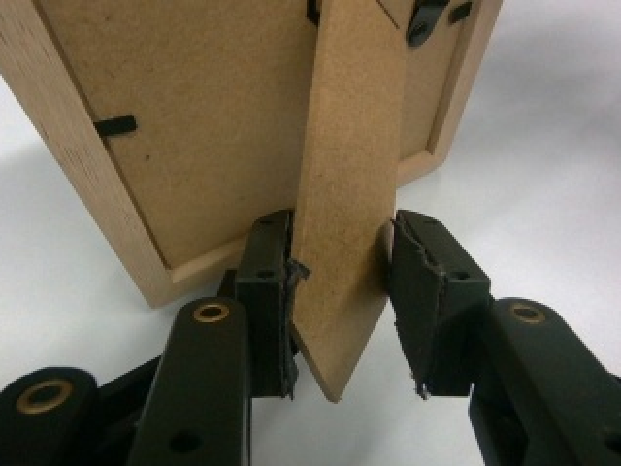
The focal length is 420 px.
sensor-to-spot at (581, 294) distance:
15 cm
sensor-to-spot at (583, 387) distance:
5 cm
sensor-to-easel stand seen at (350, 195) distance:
8 cm
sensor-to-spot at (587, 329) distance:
14 cm
